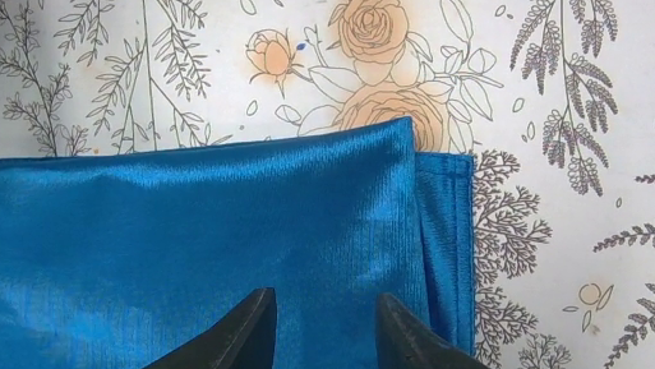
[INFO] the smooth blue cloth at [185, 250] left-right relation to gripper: left
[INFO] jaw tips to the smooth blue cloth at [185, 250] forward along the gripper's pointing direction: 0.036 meters
